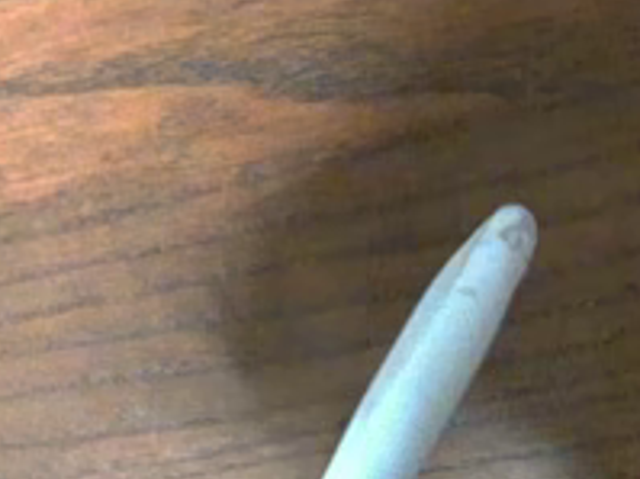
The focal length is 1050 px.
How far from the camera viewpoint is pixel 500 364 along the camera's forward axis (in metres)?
0.124

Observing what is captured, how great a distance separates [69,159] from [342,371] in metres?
0.051

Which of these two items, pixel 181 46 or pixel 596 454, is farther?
pixel 181 46

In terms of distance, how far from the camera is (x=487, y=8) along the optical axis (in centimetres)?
12.6

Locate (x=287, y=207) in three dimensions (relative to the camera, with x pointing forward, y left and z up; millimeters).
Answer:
(137, 4, 4)

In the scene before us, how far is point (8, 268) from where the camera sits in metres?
0.157

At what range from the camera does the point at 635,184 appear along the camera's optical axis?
0.118 m

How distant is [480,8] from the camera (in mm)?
127

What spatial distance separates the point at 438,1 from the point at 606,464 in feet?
0.196

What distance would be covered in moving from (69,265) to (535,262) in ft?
0.220

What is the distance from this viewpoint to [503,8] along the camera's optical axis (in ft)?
0.412

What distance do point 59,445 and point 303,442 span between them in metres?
0.038

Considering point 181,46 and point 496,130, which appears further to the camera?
point 181,46

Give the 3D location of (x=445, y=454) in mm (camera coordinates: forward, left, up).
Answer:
(126, -16, -26)

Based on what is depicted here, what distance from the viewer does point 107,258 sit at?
0.149 metres

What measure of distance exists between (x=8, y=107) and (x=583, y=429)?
94 mm

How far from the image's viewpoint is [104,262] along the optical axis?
15.0 centimetres

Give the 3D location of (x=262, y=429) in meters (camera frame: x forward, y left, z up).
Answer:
(0.138, 0.007, -0.024)

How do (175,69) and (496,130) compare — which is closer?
(496,130)

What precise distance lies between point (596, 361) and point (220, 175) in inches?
2.18

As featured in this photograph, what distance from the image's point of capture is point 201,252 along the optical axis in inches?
5.62
